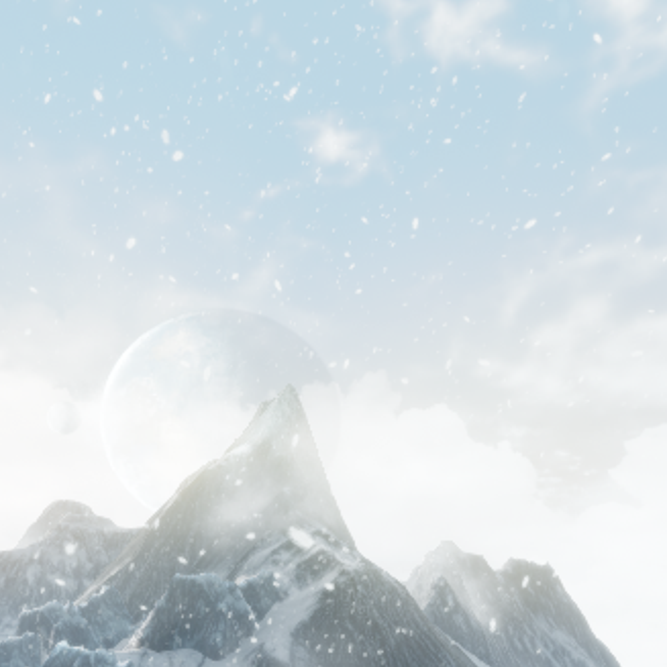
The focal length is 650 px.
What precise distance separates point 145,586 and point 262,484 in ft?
43.2

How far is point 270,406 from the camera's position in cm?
6766

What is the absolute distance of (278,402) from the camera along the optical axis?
220 ft

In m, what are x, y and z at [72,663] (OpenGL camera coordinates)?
(-11.56, -14.85, -25.80)

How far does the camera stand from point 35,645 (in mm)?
36979

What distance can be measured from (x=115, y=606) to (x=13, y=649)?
28.2 feet

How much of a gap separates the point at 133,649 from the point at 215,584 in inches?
226

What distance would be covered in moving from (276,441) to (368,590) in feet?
92.9

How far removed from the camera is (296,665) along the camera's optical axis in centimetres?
2901

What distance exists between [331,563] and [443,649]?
9.21 m

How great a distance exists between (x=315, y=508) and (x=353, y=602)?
63.3ft

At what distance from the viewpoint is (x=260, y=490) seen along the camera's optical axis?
53.8m

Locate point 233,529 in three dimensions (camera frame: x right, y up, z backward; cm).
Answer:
(-825, -1655, -5047)

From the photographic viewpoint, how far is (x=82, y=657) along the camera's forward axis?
85.6 feet

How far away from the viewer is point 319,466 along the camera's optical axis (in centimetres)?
6259

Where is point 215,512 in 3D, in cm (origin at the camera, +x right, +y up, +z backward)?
(-1012, -1581, -5246)

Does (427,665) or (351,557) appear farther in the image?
(351,557)

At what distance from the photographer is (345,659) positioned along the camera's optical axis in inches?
1157

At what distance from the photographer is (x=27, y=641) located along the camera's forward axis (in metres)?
36.8
